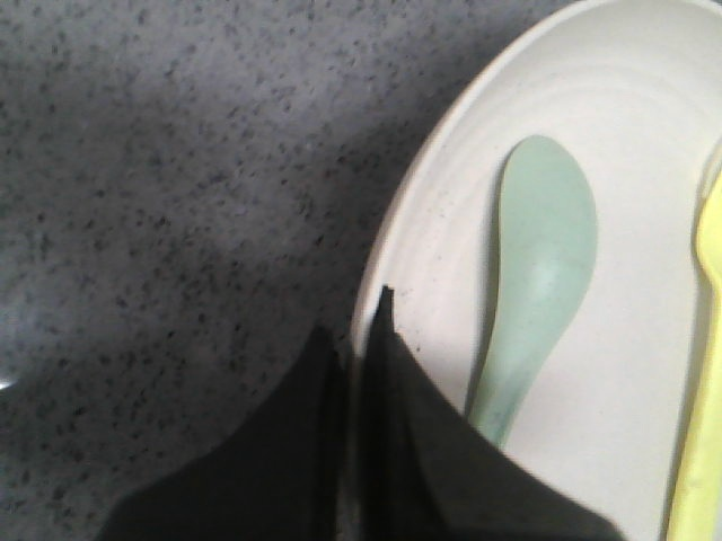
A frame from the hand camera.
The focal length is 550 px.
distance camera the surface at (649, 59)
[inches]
7.5 inches.
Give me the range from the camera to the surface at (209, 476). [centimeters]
6.5 centimeters.
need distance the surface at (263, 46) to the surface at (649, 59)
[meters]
0.130 meters.
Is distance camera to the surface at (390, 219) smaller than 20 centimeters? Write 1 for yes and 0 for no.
1
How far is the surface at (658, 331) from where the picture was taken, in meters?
0.212 meters.
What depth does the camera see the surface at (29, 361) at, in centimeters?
14.4 centimeters.
